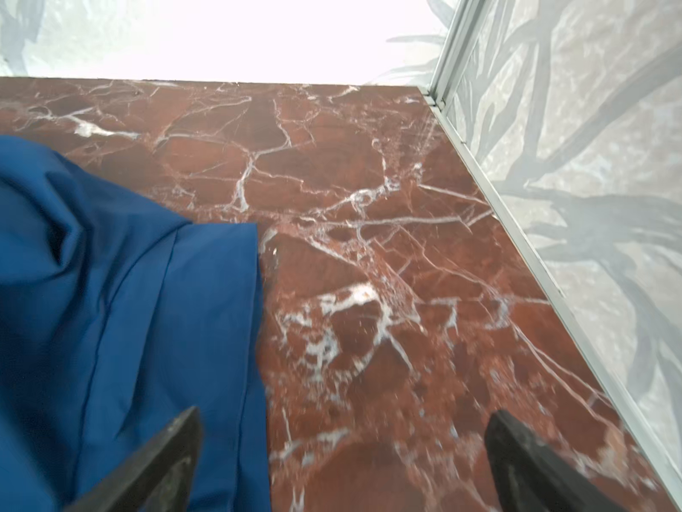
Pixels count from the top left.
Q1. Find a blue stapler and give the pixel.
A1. I can't tell, because I don't see any blue stapler.

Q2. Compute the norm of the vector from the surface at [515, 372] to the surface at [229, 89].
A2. approx 0.447 m

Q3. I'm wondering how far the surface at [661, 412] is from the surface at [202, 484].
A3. Approximately 0.372 m.

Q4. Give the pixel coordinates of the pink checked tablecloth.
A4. I don't see a pink checked tablecloth.

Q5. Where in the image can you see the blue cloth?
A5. [95, 310]

